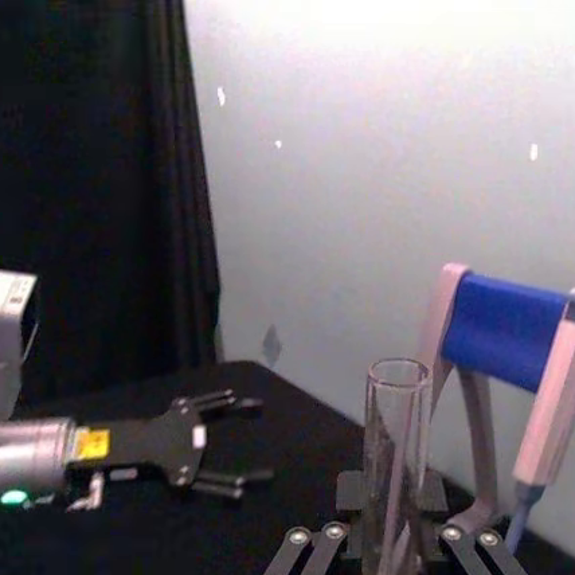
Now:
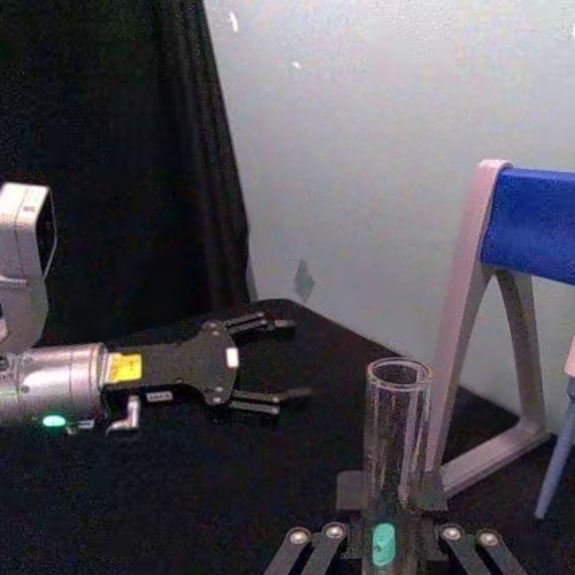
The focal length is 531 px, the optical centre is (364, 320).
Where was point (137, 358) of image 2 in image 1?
[104, 434]
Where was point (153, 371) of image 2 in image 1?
[119, 449]
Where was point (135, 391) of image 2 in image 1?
[99, 469]
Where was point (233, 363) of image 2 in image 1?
[199, 442]
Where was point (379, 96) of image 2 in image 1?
[354, 184]
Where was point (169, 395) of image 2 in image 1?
[134, 474]
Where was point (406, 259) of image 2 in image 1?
[372, 336]
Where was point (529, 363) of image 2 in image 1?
[485, 450]
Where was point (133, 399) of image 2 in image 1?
[97, 477]
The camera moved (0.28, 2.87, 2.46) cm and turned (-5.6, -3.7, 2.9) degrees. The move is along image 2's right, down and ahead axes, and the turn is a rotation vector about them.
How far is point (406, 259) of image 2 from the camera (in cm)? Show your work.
Match in image 1: (372, 336)
Lens distortion: small
Corrected for the turn = (372, 336) rotated by (5.6, 3.7, -2.9) degrees = (406, 283)
Disparity in y = 283 - 259 = 24 px
Pixels from centre = 283 - 320 = -37 px
Depth = (focal length * move down - pixels from centre * move ahead) / disparity = (531 * 2.87 - (-37) * 2.46) / 24 = (1523.97 - (-91.02)) / 24 = 1614.99 / 24 = 67.3 cm
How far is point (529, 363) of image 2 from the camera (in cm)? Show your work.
Match in image 1: (485, 450)
Lens distortion: small
Corrected for the turn = (485, 450) rotated by (5.6, 3.7, -2.9) degrees = (524, 391)
Disparity in y = 391 - 363 = 28 px
Pixels from centre = 391 - 320 = 71 px
Depth = (focal length * move down - pixels from centre * move ahead) / disparity = (531 * 2.87 - 71 * 2.46) / 28 = (1523.97 - 174.66) / 28 = 1349.31 / 28 = 48.2 cm
